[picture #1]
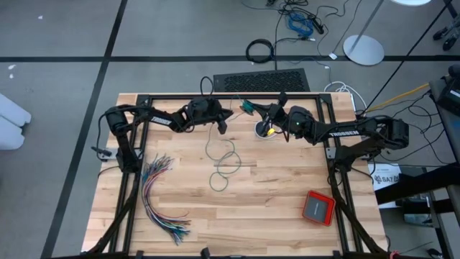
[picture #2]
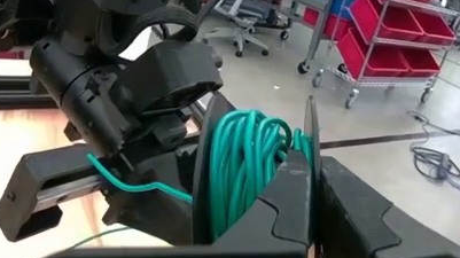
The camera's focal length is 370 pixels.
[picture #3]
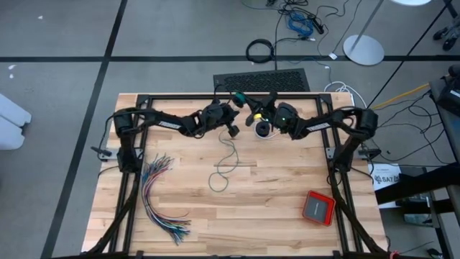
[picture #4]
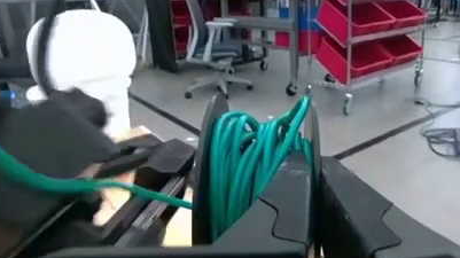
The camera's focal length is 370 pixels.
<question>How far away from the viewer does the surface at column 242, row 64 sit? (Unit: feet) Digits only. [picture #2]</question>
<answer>11.0</answer>
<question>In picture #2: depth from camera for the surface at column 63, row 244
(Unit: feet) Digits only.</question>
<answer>1.2</answer>
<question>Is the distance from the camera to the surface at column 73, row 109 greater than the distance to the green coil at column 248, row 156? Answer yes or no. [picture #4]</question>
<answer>yes</answer>
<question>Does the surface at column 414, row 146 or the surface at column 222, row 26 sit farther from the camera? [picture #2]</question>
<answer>surface at column 222, row 26</answer>
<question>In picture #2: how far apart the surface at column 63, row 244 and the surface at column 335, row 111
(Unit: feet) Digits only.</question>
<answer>8.8</answer>
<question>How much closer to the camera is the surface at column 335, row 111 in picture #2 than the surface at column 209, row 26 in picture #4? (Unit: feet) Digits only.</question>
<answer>2.0</answer>
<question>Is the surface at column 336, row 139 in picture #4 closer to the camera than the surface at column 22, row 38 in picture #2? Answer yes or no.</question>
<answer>no</answer>
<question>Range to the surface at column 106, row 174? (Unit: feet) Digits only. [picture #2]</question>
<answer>0.7</answer>
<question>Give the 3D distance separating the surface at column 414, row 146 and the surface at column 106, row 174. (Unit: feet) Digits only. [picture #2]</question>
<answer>9.0</answer>
